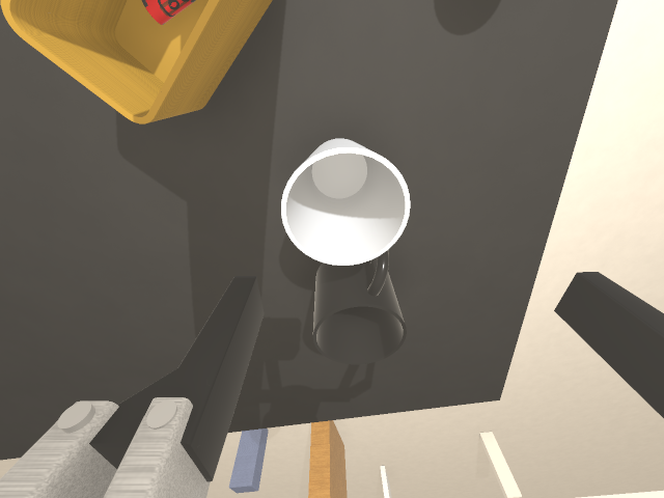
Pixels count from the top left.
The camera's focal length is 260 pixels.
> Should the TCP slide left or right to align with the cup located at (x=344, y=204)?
left
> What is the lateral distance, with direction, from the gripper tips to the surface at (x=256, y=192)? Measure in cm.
left: 9.5 cm
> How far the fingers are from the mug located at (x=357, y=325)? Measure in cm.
around 21.3 cm
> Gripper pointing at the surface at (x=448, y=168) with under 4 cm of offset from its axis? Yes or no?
no
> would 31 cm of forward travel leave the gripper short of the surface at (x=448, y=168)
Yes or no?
no
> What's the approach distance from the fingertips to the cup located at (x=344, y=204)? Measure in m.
around 0.149 m
